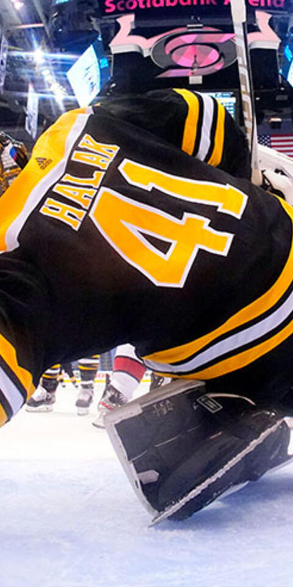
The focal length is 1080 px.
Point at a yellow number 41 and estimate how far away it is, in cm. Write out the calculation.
Location: (163, 226)
Edges: (92, 220), (238, 217)
Apparent size = √((238 − 92)² + (220 − 217)²) = 146 px
Physical size ≈ 36.9 cm
Distance = focal length × physical size ÷ apparent size = 1080 × 36.9 ÷ 146 = 273.0 cm
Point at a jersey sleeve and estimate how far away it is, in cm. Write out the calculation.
Location: (188, 125)
Edges: (101, 98), (248, 153)
Apparent size = √((248 − 101)² + (153 − 98)²) = 157 px
Physical size ≈ 43.4 cm
Distance = focal length × physical size ÷ apparent size = 1080 × 43.4 ÷ 157 = 298.5 cm
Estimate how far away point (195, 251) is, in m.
2.72
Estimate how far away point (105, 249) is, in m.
2.65
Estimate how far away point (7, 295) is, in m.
2.50
